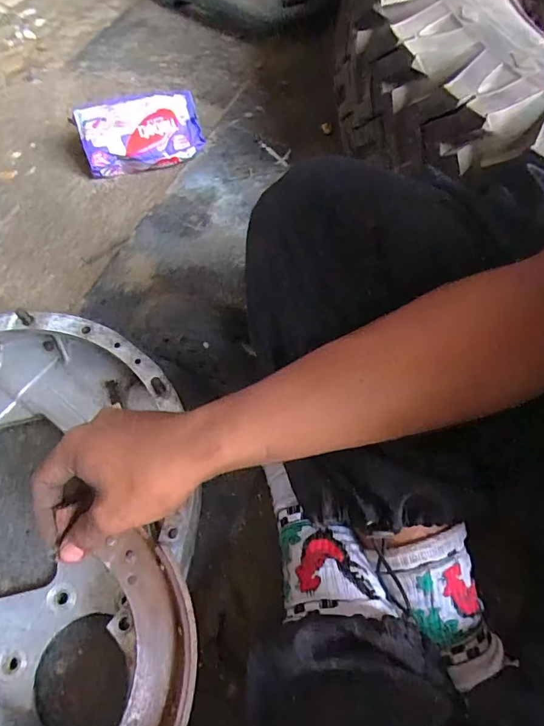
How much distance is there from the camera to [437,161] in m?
0.458

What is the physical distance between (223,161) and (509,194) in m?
0.420

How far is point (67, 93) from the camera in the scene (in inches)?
27.67

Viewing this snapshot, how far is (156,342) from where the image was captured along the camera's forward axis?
41.7cm

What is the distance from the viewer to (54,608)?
403mm

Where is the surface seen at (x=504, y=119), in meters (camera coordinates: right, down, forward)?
(0.211, -0.221, 0.414)

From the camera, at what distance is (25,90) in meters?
0.698

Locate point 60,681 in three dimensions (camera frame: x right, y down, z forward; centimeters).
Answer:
(-17.9, 26.9, 38.8)

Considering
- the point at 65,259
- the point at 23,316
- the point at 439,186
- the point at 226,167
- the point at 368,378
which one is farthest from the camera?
the point at 226,167

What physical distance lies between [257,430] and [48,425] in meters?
0.299

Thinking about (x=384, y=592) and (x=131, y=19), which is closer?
(x=384, y=592)

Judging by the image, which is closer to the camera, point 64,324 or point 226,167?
point 64,324

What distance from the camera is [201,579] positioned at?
0.425 metres

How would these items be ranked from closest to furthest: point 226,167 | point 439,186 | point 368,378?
point 368,378 → point 439,186 → point 226,167

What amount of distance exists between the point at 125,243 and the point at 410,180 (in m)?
0.368

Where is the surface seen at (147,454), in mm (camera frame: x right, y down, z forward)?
(-74, 54, 274)

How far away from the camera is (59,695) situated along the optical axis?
0.383 meters

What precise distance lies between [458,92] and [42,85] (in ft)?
2.076

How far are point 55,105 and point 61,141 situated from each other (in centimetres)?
7.3

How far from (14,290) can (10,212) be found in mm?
122

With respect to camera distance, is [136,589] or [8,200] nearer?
[136,589]

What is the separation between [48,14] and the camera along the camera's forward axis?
30.25 inches

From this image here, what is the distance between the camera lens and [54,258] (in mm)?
573
